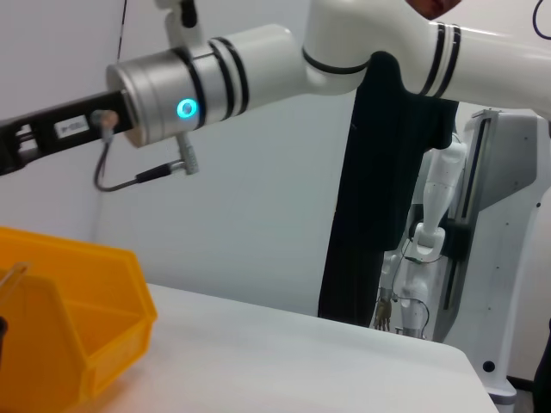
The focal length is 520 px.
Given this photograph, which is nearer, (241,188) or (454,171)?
(241,188)

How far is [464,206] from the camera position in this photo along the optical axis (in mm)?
1971

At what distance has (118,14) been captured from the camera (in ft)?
2.81

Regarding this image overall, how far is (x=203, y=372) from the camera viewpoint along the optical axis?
557mm

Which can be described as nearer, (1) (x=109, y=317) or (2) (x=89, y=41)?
(1) (x=109, y=317)

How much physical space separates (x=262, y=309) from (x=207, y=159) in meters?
0.27

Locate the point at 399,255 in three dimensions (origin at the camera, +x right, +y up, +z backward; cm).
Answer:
(55.7, -20.0, -226.0)

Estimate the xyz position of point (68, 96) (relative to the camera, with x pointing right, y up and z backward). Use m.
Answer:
(-0.285, 0.159, -0.749)

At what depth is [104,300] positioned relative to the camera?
20.87 inches

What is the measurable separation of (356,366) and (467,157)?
1.57 m

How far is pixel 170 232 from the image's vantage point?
0.91 metres

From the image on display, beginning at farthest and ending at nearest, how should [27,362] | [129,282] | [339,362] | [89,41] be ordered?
[89,41]
[339,362]
[129,282]
[27,362]

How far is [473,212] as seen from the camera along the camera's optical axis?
1.94 meters

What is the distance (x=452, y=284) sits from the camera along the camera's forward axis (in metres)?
1.97

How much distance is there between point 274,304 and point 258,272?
61 mm

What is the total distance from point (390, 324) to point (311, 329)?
1755 mm

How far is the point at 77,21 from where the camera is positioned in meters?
0.74

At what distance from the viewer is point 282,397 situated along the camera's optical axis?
0.53 m

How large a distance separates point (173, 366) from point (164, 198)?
15.46 inches

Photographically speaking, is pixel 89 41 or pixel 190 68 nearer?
pixel 190 68

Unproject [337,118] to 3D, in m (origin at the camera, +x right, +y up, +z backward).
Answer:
(0.110, 0.148, -0.858)

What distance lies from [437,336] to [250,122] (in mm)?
1450

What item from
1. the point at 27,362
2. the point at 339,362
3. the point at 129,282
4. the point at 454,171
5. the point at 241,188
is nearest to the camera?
the point at 27,362
